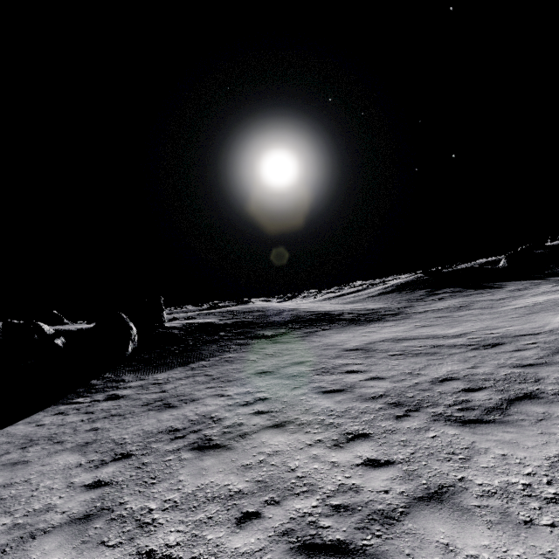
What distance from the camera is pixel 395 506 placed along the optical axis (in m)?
3.93

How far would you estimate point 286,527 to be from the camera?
3.89 meters

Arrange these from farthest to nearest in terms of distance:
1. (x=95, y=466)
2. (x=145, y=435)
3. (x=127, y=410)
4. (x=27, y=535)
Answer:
1. (x=127, y=410)
2. (x=145, y=435)
3. (x=95, y=466)
4. (x=27, y=535)

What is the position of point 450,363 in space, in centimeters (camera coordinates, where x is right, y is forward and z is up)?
(591, 968, -292)

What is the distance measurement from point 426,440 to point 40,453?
10.4m

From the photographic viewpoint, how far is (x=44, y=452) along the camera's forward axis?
26.9ft

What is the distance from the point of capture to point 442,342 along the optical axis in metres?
12.6

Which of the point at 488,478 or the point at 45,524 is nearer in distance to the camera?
the point at 488,478

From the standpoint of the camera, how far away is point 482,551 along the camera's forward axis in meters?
3.06

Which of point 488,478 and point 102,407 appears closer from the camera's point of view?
point 488,478

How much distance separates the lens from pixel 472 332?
1342 cm

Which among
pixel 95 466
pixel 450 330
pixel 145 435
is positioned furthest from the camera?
pixel 450 330

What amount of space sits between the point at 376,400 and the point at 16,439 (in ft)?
39.7

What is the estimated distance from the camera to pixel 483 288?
2872 centimetres

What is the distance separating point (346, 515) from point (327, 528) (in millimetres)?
336

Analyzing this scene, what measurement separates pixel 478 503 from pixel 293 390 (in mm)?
6486

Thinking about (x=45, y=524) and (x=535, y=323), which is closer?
(x=45, y=524)

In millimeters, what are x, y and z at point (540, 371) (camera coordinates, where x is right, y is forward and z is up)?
(7043, 7551, -2489)

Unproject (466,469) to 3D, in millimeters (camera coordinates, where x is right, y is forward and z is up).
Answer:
(2951, 4402, -2992)

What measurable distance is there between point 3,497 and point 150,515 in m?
4.19

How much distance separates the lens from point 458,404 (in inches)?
264

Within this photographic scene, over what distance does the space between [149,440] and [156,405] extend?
120 inches

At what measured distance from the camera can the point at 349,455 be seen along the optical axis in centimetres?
539
